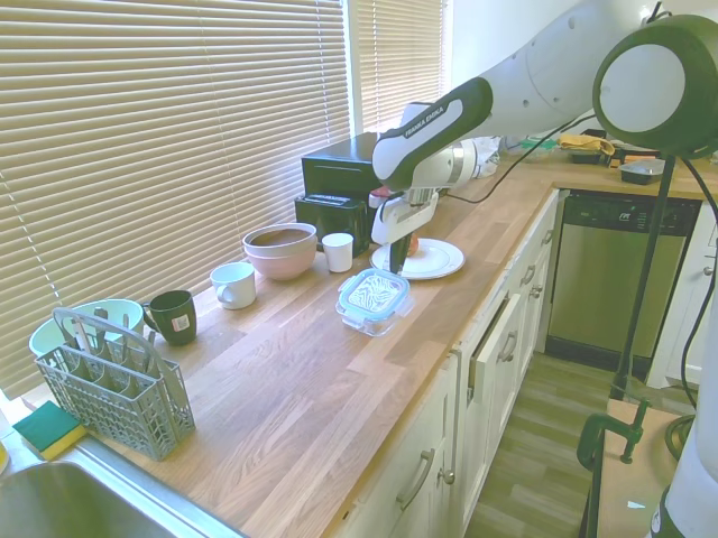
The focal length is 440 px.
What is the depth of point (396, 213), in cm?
81.5
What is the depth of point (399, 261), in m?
0.930
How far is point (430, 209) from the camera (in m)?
0.934
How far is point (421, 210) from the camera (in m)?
0.906
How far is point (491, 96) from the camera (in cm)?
53.6
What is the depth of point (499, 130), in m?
0.559
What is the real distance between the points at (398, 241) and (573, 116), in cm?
43.9
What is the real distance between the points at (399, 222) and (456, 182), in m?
0.146
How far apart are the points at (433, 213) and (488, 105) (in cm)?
42.5
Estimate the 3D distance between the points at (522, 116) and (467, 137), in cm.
7.5
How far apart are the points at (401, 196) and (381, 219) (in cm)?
6.2
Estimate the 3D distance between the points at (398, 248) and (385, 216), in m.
0.120
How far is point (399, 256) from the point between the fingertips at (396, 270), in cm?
4.9
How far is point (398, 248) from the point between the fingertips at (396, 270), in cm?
6.7
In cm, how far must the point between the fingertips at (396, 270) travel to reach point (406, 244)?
6.8
